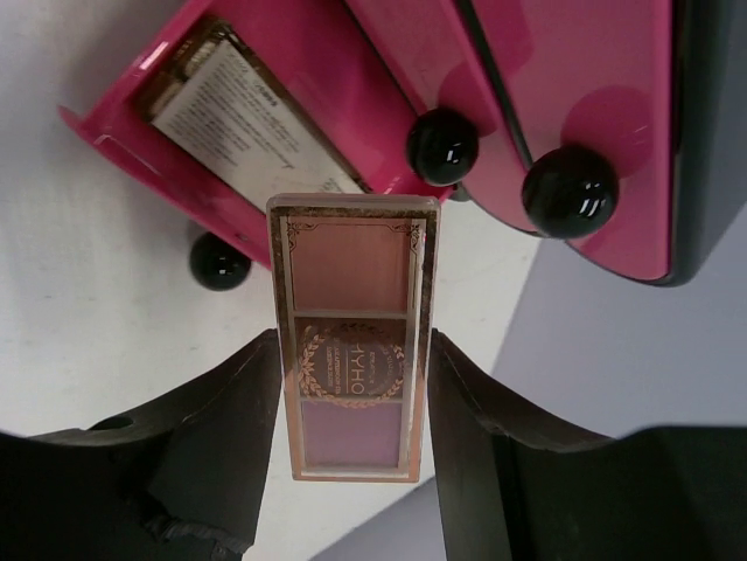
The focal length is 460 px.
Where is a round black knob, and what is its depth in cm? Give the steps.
Pixel: (569, 195)
Edges: (550, 152), (590, 232)
Apparent span = √((590 - 550)² + (232 - 152)²) = 89 px
Real span ≈ 2.9 cm
Depth = focal length × real span / apparent span = 460 × 2.9 / 89 = 15.0 cm
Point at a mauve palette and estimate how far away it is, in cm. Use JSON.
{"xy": [354, 256], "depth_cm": 12.6}
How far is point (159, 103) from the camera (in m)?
0.177
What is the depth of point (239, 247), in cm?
20.0
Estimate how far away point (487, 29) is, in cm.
12.6
